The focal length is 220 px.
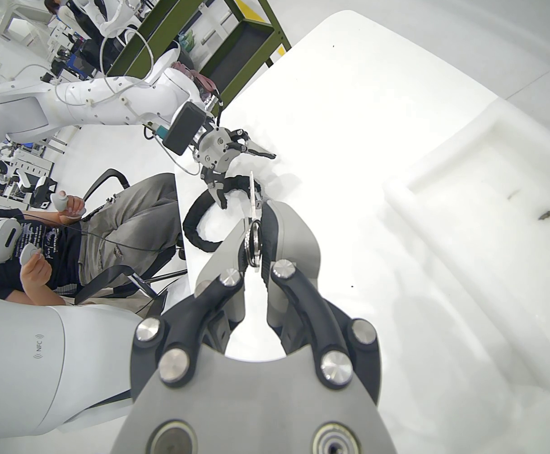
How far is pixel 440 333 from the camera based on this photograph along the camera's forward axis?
0.805 ft

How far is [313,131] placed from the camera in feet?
1.344

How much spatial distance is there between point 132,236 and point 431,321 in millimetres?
874

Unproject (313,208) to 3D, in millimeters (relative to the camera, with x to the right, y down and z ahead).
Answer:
(63, -32, 370)

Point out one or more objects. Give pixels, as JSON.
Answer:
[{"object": "key", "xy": [253, 191]}]

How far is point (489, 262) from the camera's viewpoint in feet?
0.741

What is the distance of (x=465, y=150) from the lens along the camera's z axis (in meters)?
0.243

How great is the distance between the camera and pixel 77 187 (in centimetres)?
294.8

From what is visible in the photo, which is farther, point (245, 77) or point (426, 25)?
point (426, 25)

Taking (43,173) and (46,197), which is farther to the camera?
(43,173)

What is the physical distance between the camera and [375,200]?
32.2 centimetres

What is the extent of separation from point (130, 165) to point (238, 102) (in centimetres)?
223.0

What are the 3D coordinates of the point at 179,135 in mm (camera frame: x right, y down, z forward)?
(-130, -122, 277)

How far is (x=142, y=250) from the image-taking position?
768 millimetres

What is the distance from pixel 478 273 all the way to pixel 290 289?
0.833 feet

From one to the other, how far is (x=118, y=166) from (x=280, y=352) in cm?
288.9

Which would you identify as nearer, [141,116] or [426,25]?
[141,116]

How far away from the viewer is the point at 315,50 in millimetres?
457
